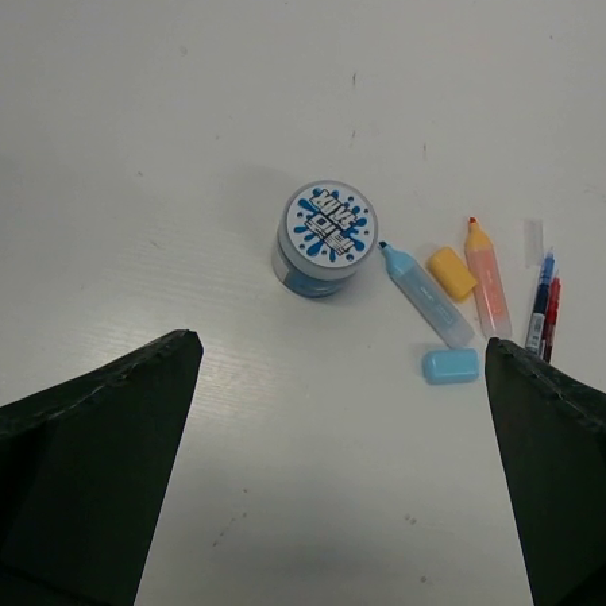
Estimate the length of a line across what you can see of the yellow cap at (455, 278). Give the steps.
Actual size: about 4.2 cm
Endpoints: (435, 252), (468, 295)
Size in the image = sqrt((468 - 435)^2 + (295 - 252)^2) = 54 px
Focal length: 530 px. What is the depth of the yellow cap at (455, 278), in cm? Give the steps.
Distance = focal length * actual size / size in the image = 530 * 4.2 / 54 = 41.2 cm
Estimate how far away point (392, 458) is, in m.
0.384
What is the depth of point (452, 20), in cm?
50.5
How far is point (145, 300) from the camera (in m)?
0.368
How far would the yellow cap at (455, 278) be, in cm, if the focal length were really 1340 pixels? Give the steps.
Distance = focal length * actual size / size in the image = 1340 * 4.2 / 54 = 104.2 cm
